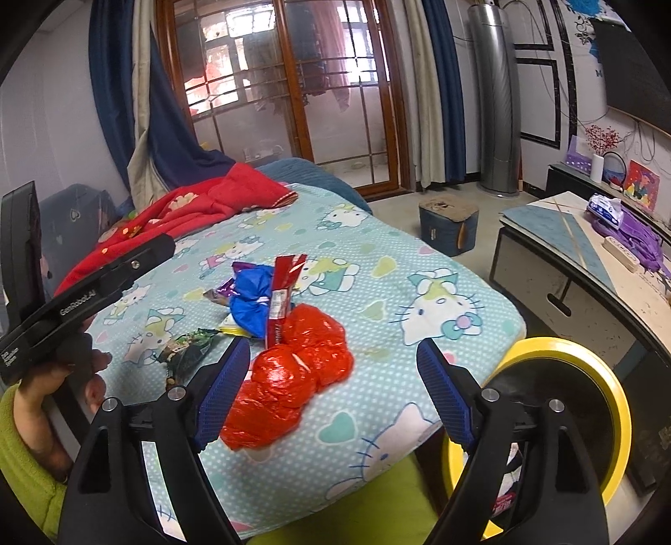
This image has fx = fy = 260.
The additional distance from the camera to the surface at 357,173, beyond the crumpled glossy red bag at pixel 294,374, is 186.3 centimetres.
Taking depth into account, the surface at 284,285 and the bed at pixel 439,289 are 17.1 centimetres apart.
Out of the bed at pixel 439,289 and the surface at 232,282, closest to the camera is the bed at pixel 439,289.
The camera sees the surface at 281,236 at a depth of 46.0 centimetres.
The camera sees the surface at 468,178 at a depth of 209.9 centimetres.
